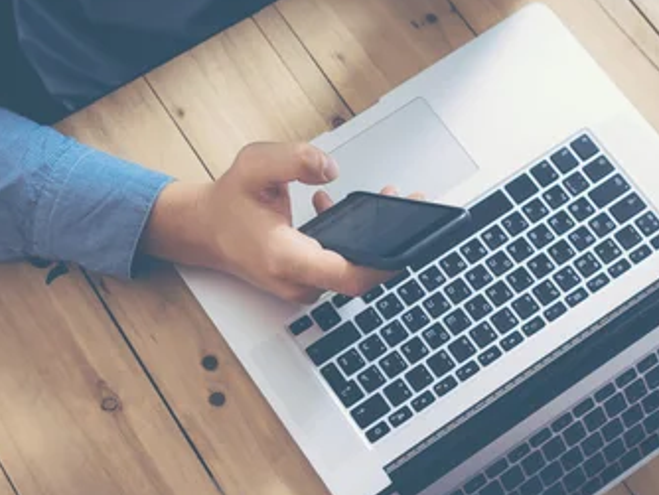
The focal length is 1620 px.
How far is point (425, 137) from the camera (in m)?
1.282
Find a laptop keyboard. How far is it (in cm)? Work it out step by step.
Location: (484, 288)
Edge pixels: (330, 387), (630, 186)
Span in the image = sqrt((630 - 330)**2 + (387 - 186)**2) = 361 px
Real span ~ 27.5 cm
Depth = focal length * real span / span in the image = 1620 * 27.5 / 361 = 123.4 cm
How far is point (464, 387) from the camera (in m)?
1.215
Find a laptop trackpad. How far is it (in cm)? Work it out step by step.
Location: (395, 158)
Edge pixels: (291, 192), (456, 141)
Span in the image = sqrt((456 - 291)**2 + (192 - 141)**2) = 173 px
Real span ~ 13.7 cm
Depth = focal length * real span / span in the image = 1620 * 13.7 / 173 = 128.3 cm
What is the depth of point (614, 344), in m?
1.211
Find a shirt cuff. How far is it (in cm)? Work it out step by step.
Location: (95, 210)
Edge pixels: (66, 259), (123, 160)
Span in the image = sqrt((123 - 66)**2 + (259 - 160)**2) = 114 px
Real span ~ 8.8 cm
Depth = focal length * real span / span in the image = 1620 * 8.8 / 114 = 125.1 cm
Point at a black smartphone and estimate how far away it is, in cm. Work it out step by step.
Location: (387, 229)
Edge pixels: (300, 229), (464, 229)
Span in the image = 464 - 300 = 164 px
Real span ~ 11.9 cm
Depth = focal length * real span / span in the image = 1620 * 11.9 / 164 = 117.5 cm
